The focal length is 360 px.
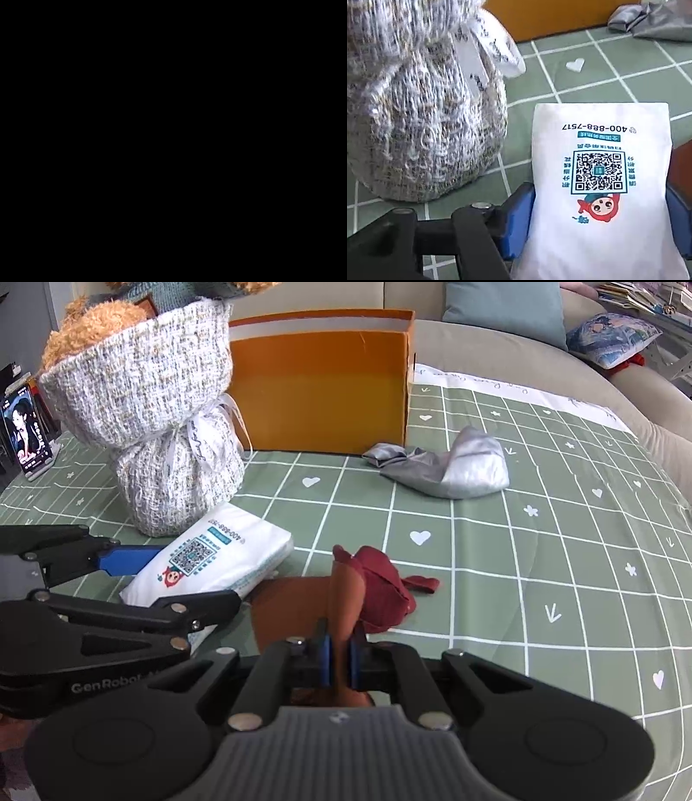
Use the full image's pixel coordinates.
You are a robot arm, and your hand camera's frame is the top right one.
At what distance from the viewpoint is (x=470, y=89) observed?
0.170 meters

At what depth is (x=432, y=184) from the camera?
0.185 m

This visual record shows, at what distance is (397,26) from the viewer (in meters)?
0.113

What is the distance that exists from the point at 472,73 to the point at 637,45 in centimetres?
15.6

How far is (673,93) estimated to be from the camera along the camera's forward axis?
0.223 meters

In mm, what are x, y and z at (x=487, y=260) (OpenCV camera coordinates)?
(-8, 26, 76)

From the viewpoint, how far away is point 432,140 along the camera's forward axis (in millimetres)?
169

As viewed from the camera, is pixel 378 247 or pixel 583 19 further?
pixel 583 19

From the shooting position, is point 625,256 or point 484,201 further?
point 484,201

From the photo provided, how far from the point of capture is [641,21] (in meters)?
0.272

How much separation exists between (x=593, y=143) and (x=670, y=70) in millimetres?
130

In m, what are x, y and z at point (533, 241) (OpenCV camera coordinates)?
(0.004, 0.038, 0.131)

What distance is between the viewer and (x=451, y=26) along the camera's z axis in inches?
5.17

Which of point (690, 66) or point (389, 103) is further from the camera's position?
point (690, 66)

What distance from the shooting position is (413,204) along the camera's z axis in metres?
0.195

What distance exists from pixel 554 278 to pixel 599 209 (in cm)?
3.1

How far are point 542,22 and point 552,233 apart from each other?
7.54 inches

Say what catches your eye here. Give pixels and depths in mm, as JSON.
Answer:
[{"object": "white tissue pack", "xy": [599, 188], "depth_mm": 136}]
